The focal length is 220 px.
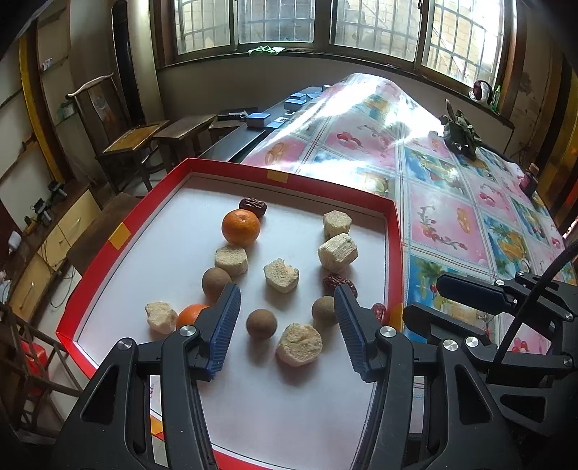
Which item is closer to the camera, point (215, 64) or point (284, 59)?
point (284, 59)

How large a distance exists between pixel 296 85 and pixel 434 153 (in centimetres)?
113.7

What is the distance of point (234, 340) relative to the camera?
14.7 centimetres

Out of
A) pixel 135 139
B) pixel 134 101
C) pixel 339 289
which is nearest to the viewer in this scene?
pixel 339 289

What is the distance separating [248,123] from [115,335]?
1.327 ft

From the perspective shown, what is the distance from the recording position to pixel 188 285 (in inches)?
6.88

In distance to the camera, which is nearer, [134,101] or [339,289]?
[339,289]

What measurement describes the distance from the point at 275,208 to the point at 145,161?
4.180 ft

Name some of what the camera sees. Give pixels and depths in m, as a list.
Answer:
- beige crumbly cake (298, 344): 0.131 m
- red-rimmed white tray (150, 241): 0.203 m
- round brown longan (261, 324): 0.134 m

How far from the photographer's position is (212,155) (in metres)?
0.328

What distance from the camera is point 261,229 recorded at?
21.7 cm

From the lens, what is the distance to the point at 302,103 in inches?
16.32

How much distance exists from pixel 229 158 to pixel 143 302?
9.35 inches

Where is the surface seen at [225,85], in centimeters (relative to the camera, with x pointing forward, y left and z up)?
(128.0, 43.2, 107.6)

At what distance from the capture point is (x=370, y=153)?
34.9 centimetres

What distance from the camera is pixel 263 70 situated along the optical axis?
45.21 inches

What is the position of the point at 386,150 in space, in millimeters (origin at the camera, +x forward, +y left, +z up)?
(363, -187, 159)

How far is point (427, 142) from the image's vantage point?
0.418 m
